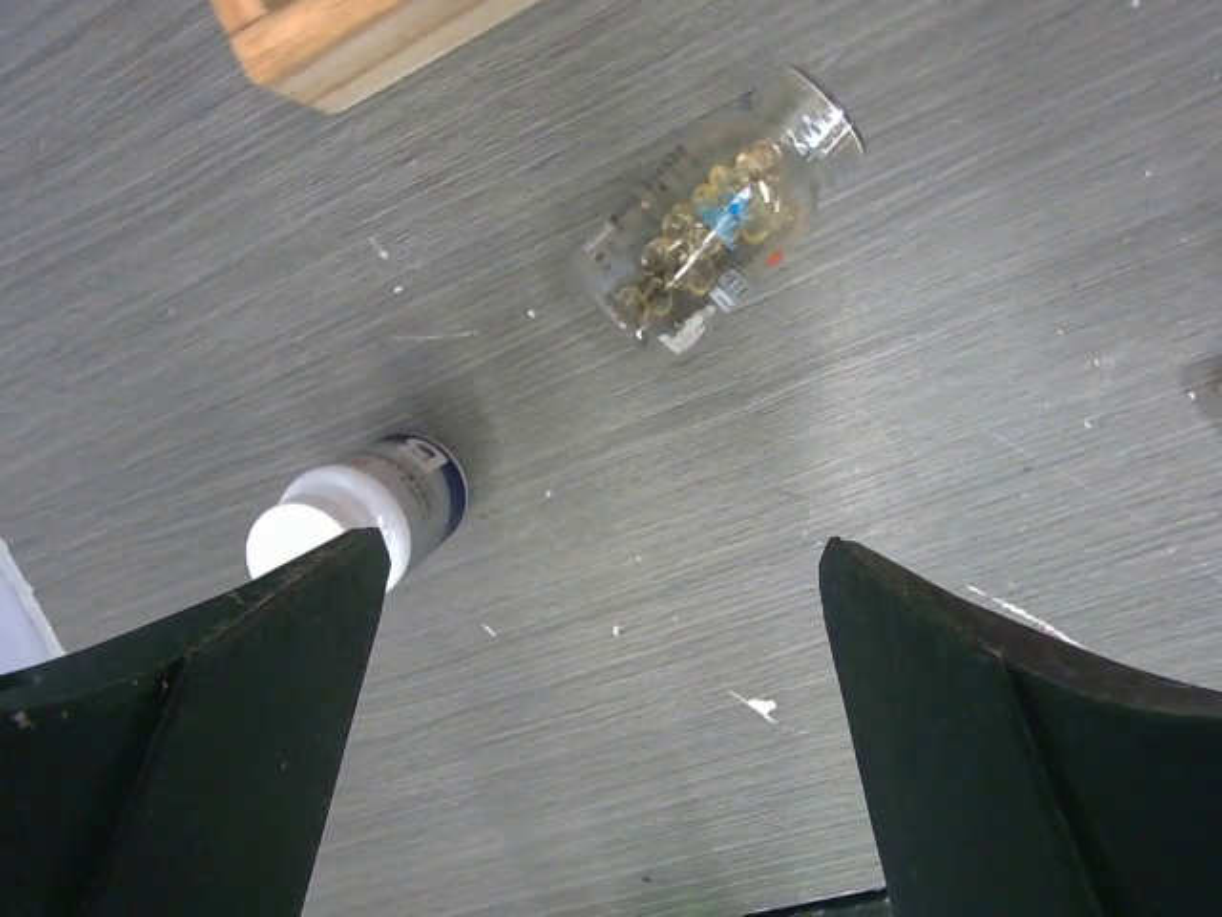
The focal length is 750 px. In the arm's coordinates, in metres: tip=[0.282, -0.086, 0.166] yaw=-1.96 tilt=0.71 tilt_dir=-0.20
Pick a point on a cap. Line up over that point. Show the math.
Cap: at (291, 530)
Going straight down, the gripper lands at: (667, 436)
Error right in the picture ≈ -0.108 m
Error up in the picture ≈ -0.021 m
Picture right, in the arm's axes = (cos(yaw), sin(yaw)) = (cos(-1.96), sin(-1.96)) = (-0.379, -0.925)
Picture up, in the arm's axes = (-sin(yaw), cos(yaw)) = (0.925, -0.379)
Move = error right × picture right + error up × picture up = -0.108 × (-0.379, -0.925) + (-0.021) × (0.925, -0.379) = (0.022, 0.108) m
Target = tip + move = (0.282, -0.086) + (0.022, 0.108) = (0.304, 0.022) m
Length of the move = √(0.022² + 0.108²) = 0.110 m
Lined up already (within 0.02 m)? 0.110 ≥ 0.02, so no
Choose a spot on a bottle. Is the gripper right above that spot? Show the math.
Bottle: at (401, 488)
Going straight down, the gripper lands at: (667, 436)
Error right in the picture ≈ -0.088 m
Error up in the picture ≈ -0.014 m
Picture right, in the arm's axes = (cos(yaw), sin(yaw)) = (cos(-1.96), sin(-1.96)) = (-0.379, -0.925)
Picture up, in the arm's axes = (-sin(yaw), cos(yaw)) = (0.925, -0.379)
Move = error right × picture right + error up × picture up = -0.088 × (-0.379, -0.925) + (-0.014) × (0.925, -0.379) = (0.020, 0.087) m
Target = tip + move = (0.282, -0.086) + (0.020, 0.087) = (0.302, 0.001) m
Length of the move = √(0.020² + 0.087²) = 0.089 m
Lined up (within 0.02 m)? 0.089 ≥ 0.02, so no
